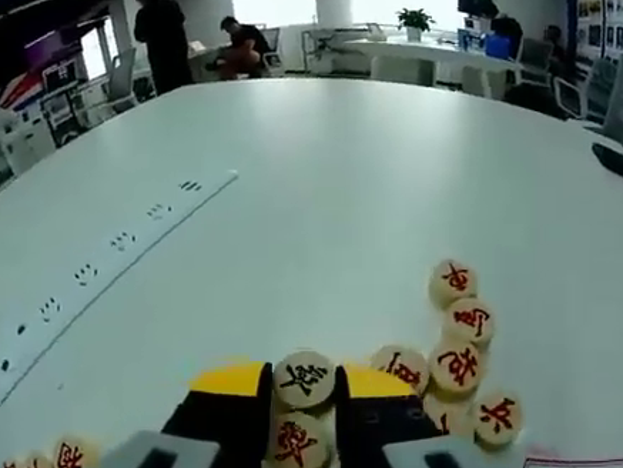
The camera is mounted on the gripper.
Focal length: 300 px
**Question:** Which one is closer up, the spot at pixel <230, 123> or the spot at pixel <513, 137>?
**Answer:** the spot at pixel <513, 137>

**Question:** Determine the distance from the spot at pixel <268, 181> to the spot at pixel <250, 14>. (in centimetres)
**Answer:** about 525.2 centimeters

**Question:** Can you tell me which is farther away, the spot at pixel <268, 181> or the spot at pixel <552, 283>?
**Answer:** the spot at pixel <268, 181>

